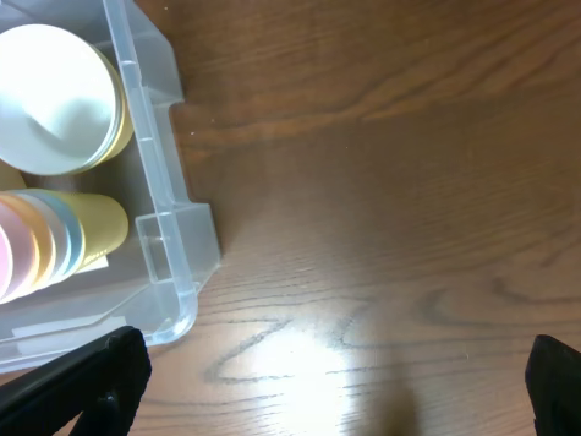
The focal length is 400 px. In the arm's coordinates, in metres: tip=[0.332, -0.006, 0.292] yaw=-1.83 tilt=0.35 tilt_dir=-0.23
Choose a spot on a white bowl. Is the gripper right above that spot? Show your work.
White bowl: pixel (43, 92)
Going straight down, the gripper lands at: (336, 230)
Offset right in the picture ≈ -0.253 m
Offset up in the picture ≈ 0.123 m
Picture right, in the arm's axes = (cos(yaw), sin(yaw)) = (cos(-1.83), sin(-1.83)) = (-0.256, -0.967)
Picture up, in the arm's axes = (-sin(yaw), cos(yaw)) = (0.967, -0.256)
Move = offset right × picture right + offset up × picture up = -0.253 × (-0.256, -0.967) + 0.123 × (0.967, -0.256) = (0.184, 0.213) m
Goal = tip + move = (0.332, -0.006) + (0.184, 0.213) = (0.516, 0.207) m
Distance to move = √(0.184² + 0.213²) = 0.281 m
Lined up (within 0.02 m)? 0.281 ≥ 0.02, so no
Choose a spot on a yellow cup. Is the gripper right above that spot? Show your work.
Yellow cup: pixel (99, 213)
Going straight down, the gripper lands at: (336, 230)
Offset right in the picture ≈ -0.207 m
Offset up in the picture ≈ 0.020 m
Picture right, in the arm's axes = (cos(yaw), sin(yaw)) = (cos(-1.83), sin(-1.83)) = (-0.256, -0.967)
Picture up, in the arm's axes = (-sin(yaw), cos(yaw)) = (0.967, -0.256)
Move = offset right × picture right + offset up × picture up = -0.207 × (-0.256, -0.967) + 0.020 × (0.967, -0.256) = (0.072, 0.195) m
Goal = tip + move = (0.332, -0.006) + (0.072, 0.195) = (0.404, 0.189) m
Distance to move = √(0.072² + 0.195²) = 0.208 m
Lined up (within 0.02 m)? 0.208 ≥ 0.02, so no
